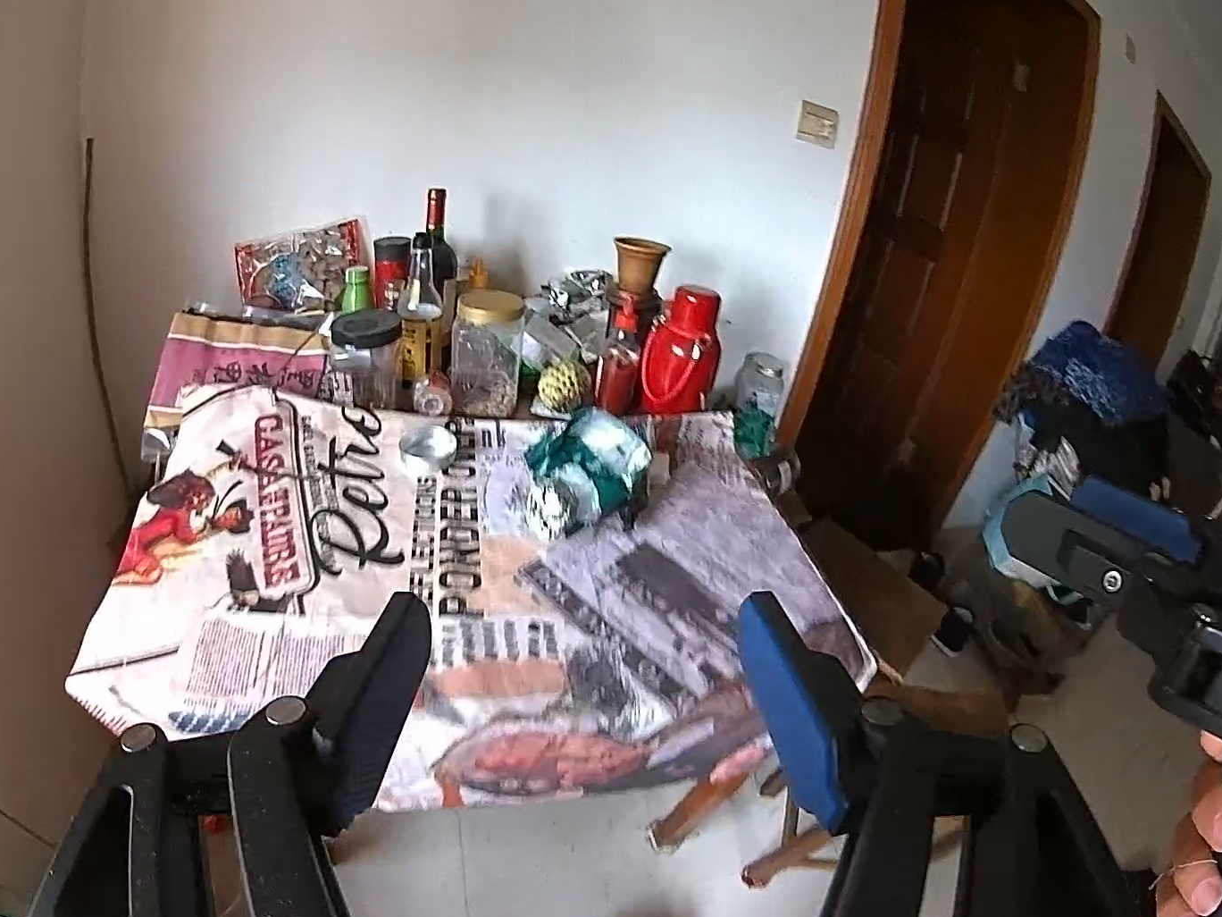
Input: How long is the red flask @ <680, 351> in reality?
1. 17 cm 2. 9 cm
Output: 1
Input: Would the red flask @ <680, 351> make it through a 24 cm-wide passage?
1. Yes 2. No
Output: 1
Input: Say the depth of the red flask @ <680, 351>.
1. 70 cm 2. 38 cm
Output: 1
